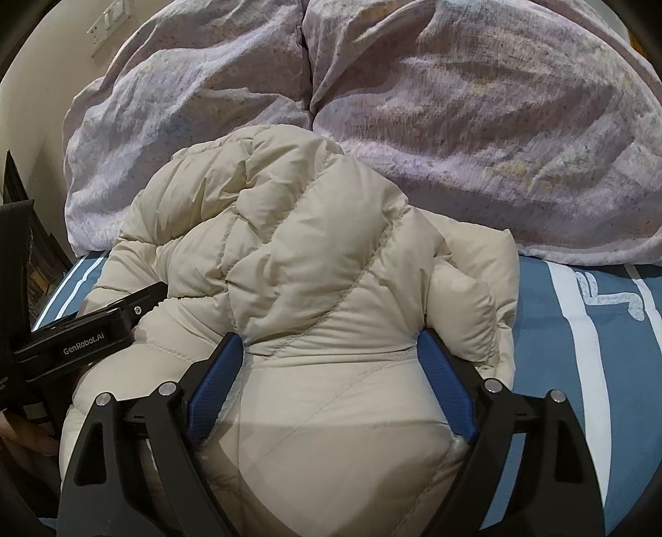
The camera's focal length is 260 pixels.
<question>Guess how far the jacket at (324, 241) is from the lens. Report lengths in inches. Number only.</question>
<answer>3.6</answer>
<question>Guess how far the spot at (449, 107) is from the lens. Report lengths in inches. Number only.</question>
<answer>5.3</answer>
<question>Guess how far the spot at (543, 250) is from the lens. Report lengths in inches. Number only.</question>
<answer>6.0</answer>
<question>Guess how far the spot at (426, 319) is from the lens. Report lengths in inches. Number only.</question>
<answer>3.9</answer>
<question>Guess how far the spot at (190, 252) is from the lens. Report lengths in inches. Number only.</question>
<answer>4.4</answer>
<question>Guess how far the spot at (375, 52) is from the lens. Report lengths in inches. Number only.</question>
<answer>5.4</answer>
